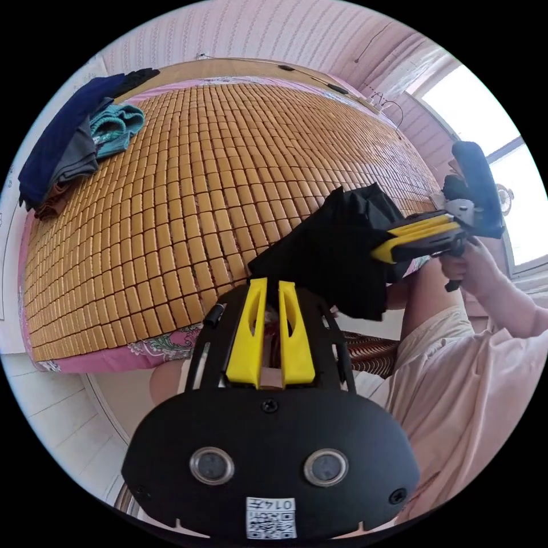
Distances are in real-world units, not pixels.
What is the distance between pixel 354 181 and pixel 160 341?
739mm

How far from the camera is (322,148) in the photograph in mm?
476

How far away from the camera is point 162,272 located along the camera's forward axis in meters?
0.278

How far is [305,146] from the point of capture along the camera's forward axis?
1.487 feet

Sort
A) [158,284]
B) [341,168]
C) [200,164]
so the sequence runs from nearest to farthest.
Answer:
[158,284] < [200,164] < [341,168]

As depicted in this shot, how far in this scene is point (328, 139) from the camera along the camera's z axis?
0.498 meters

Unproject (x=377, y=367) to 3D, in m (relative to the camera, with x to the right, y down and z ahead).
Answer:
(0.317, 0.273, 0.399)

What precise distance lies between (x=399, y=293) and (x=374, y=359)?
0.444 meters

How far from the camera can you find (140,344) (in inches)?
9.90

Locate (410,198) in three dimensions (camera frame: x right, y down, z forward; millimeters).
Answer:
(690, -419, 585)

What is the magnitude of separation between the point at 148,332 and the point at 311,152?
69.9 cm

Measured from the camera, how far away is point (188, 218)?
30.6 cm

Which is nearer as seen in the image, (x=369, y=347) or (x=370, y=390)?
(x=370, y=390)

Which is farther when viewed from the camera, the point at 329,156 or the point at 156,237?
the point at 329,156

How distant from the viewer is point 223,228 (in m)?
0.326

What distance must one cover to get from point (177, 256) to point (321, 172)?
1.560 ft

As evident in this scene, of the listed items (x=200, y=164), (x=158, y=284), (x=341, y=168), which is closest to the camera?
(x=158, y=284)

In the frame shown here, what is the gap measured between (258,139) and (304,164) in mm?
177

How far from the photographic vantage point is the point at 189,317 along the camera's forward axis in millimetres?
279

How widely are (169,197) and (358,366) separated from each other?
2.222ft

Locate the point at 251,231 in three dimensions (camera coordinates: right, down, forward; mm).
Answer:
(-55, -107, 342)

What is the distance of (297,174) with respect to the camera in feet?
1.320

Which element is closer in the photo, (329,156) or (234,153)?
(234,153)
